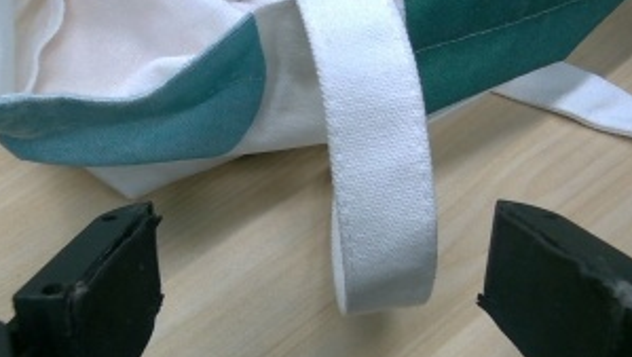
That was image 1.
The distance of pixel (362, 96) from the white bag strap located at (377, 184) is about 2.0 centimeters.
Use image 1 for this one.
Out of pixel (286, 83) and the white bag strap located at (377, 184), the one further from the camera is pixel (286, 83).
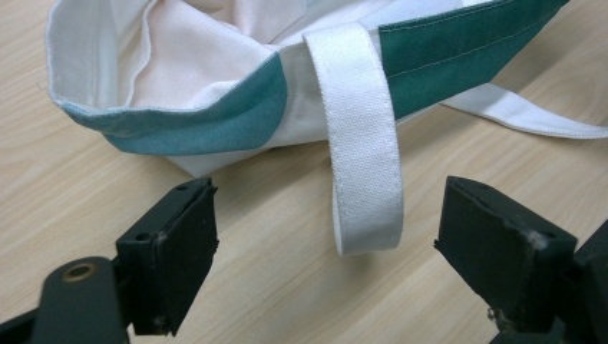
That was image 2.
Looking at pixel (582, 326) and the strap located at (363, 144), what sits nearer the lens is pixel (582, 326).
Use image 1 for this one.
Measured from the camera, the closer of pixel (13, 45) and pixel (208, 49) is pixel (208, 49).
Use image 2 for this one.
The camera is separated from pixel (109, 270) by 6.3 centimeters.
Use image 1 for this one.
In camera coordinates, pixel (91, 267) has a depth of 7.0 centimeters.
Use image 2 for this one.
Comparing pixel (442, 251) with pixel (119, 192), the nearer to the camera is pixel (442, 251).
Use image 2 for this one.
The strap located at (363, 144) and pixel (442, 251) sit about 4.2 centimeters from each other.
